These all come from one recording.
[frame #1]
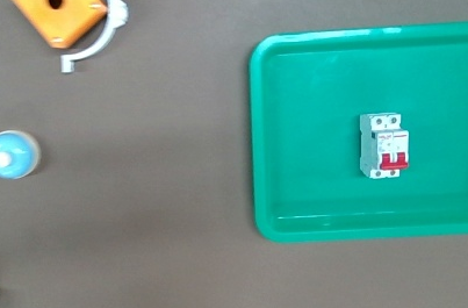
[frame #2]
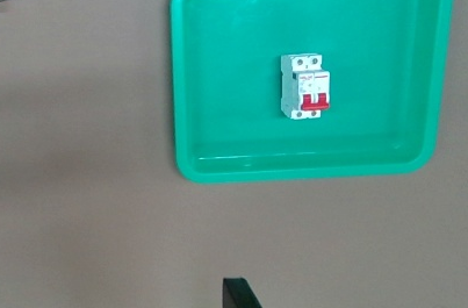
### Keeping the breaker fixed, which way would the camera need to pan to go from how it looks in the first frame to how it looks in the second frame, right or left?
right

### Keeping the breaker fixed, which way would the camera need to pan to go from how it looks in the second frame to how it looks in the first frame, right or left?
left

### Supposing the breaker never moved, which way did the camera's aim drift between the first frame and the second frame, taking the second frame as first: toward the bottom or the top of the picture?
the top

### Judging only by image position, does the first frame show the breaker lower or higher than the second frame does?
lower

